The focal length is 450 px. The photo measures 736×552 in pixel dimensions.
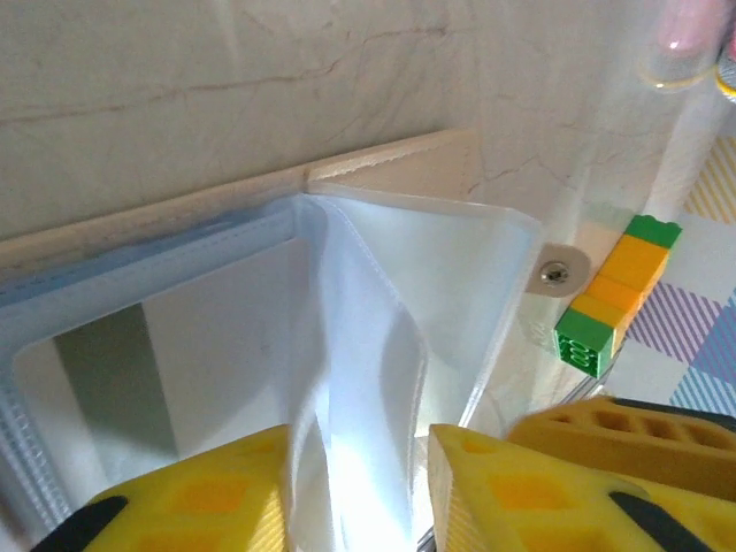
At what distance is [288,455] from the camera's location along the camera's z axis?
0.075 m

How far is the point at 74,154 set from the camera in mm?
66

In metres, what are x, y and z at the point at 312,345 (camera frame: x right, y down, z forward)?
(-0.013, 0.017, 0.116)

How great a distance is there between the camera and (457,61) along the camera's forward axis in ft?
0.390

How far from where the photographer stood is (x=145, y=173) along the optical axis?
7.5 cm

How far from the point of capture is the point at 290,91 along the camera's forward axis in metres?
0.087

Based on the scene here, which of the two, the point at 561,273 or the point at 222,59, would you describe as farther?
the point at 561,273

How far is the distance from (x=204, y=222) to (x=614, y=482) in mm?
80

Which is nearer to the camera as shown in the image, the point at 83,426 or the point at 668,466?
the point at 83,426

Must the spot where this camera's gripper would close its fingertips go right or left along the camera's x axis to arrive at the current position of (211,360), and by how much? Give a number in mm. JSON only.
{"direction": "left", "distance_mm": 33}

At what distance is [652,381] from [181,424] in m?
0.666

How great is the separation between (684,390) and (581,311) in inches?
15.62

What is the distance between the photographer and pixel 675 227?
0.322 metres

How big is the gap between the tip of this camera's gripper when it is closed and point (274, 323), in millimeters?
34

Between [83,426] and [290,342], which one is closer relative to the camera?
[83,426]

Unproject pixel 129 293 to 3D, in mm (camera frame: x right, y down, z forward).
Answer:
(-41, 3, 78)

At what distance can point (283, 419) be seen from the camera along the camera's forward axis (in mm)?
121

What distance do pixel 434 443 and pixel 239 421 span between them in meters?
0.049

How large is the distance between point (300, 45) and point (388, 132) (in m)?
0.033

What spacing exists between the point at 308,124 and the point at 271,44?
0.017m

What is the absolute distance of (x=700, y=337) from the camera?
1.798 ft

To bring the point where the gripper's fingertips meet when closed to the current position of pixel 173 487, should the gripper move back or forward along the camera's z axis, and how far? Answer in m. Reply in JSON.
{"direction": "back", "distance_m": 0.026}

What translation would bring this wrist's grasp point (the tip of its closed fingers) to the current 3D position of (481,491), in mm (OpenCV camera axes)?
(16, -5, -29)

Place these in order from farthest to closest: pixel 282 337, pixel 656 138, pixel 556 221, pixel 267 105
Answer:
pixel 656 138 → pixel 556 221 → pixel 282 337 → pixel 267 105

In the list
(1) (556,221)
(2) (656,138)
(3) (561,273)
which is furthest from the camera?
(2) (656,138)

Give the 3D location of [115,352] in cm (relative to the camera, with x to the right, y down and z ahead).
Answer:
(-4.4, 1.3, 7.9)

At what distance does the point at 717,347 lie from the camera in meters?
0.539
